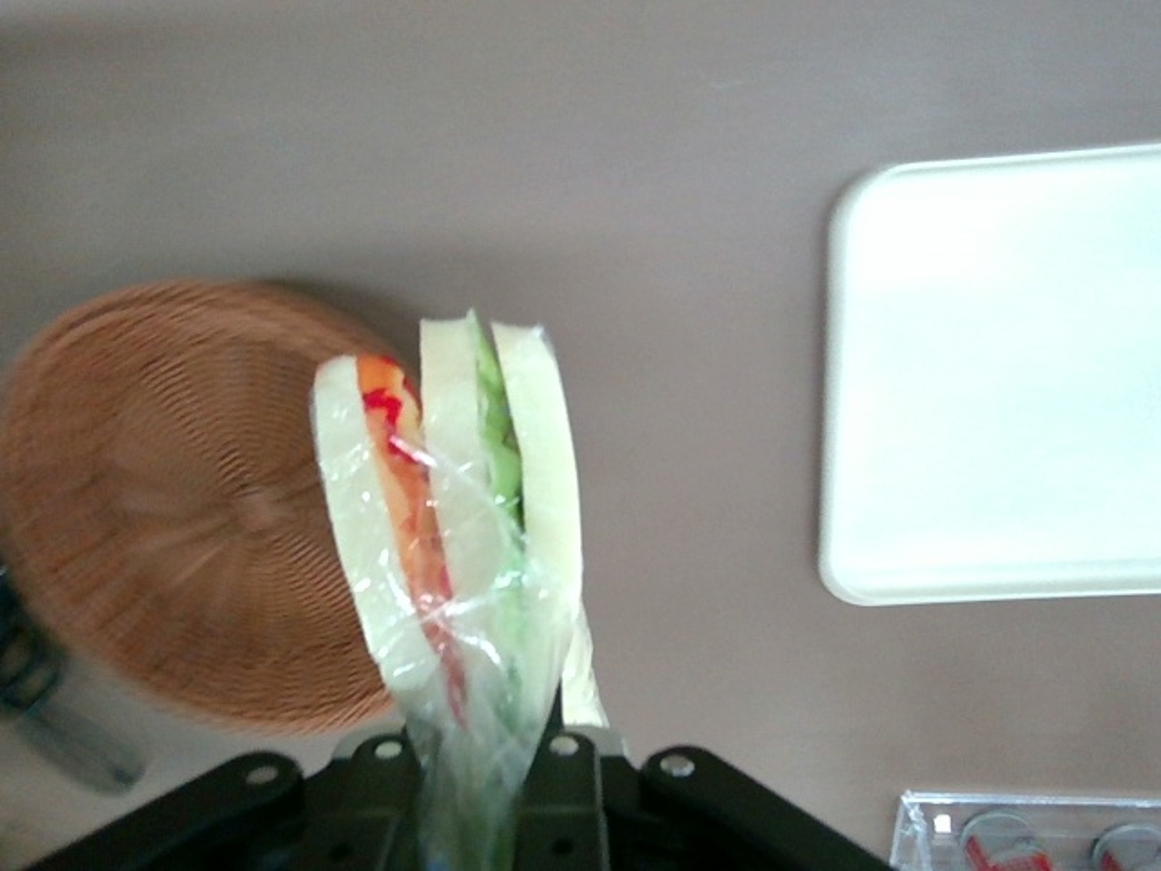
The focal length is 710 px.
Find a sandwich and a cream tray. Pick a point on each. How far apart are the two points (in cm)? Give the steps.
Sandwich: at (452, 525), depth ≈ 12.5 cm
Cream tray: at (996, 363), depth ≈ 40.9 cm
Offset in the image plane ≈ 27.1 cm
Depth offset = 40.9 − 12.5 = 28.4 cm
Total distance = √(offset in the image plane² + depth offset²) = √(27.1² + 28.4²) = 39.3 cm
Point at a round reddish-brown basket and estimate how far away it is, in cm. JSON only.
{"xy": [171, 510], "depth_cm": 45.3}
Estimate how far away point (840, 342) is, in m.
0.41
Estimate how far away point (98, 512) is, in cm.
44.5
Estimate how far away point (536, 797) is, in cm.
10.2
